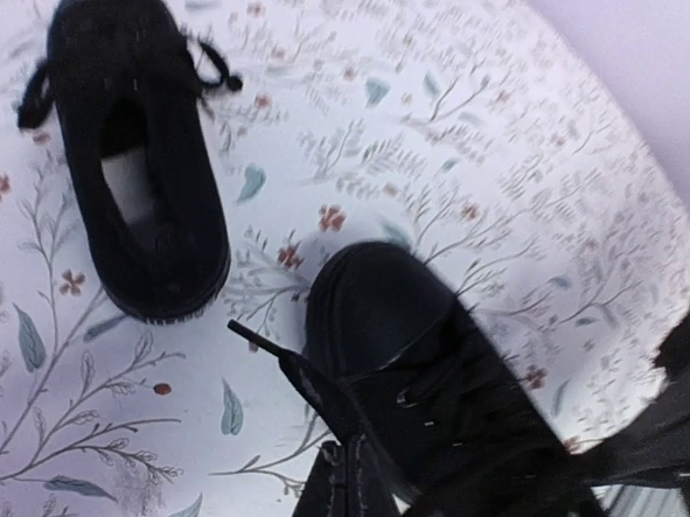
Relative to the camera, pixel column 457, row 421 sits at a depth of 158 millimetres.
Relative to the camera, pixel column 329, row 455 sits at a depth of 83 millimetres.
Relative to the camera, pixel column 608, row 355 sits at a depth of 269 millimetres.
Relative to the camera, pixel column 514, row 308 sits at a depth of 249 millimetres.
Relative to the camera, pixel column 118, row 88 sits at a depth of 145 millimetres.
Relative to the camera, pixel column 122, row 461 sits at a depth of 143 millimetres.
